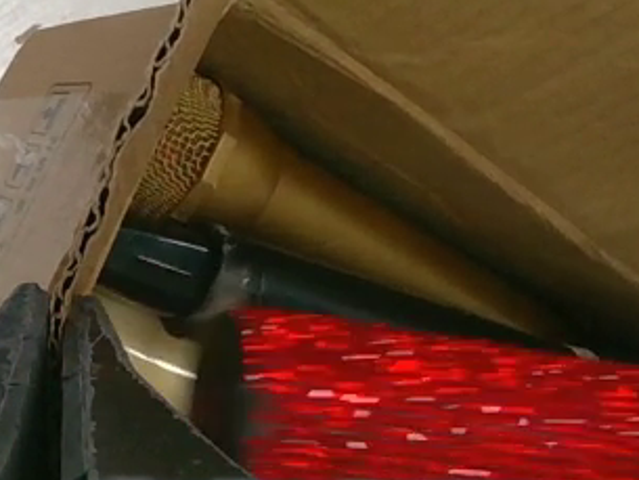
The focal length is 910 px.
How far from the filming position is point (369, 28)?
0.216m

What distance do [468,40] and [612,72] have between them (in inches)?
1.32

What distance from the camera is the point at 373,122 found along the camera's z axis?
0.246 metres

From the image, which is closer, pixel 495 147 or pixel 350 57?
pixel 350 57

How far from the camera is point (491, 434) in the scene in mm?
205

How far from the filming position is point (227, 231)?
0.834 feet

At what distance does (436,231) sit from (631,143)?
0.070m

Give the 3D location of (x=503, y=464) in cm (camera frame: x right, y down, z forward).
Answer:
(3.6, 4.6, 20.4)

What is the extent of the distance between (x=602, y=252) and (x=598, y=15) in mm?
91

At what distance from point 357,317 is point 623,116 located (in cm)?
8.2

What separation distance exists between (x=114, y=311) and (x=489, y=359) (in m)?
0.090

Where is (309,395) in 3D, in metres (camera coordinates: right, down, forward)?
(-0.003, 0.033, 0.200)

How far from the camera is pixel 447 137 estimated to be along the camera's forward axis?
0.245 m

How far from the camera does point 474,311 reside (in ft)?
0.997

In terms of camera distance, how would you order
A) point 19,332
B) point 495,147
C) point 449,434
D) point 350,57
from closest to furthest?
point 19,332 < point 449,434 < point 350,57 < point 495,147

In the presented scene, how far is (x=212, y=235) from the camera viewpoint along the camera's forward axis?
24.4 centimetres

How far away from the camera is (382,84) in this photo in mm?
231

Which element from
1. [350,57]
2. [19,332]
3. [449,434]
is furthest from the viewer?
[350,57]

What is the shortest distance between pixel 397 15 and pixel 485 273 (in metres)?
0.121

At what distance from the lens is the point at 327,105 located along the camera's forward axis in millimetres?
244

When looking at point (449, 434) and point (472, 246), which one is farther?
point (472, 246)

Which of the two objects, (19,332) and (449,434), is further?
(449,434)

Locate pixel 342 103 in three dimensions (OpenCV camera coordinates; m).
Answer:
(0.005, -0.035, 0.241)
